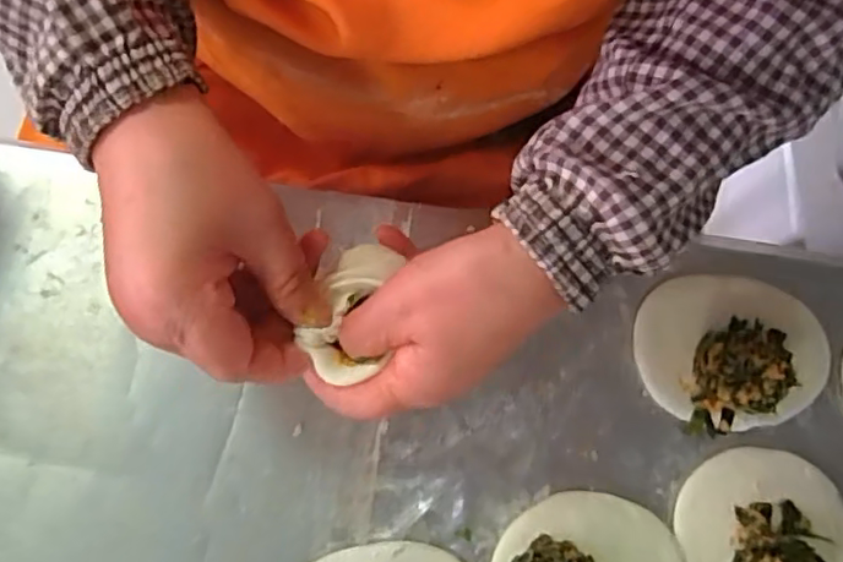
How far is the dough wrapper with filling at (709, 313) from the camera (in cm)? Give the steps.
Opposite edges: (632, 352), (831, 352)
Physical size ≈ 10.0 cm
Size in pixels = 831 - 632 = 199 px
Focal length ≈ 720 px
Distance = focal length × physical size / size in pixels = 720 × 10.0 / 199 = 36.2 cm
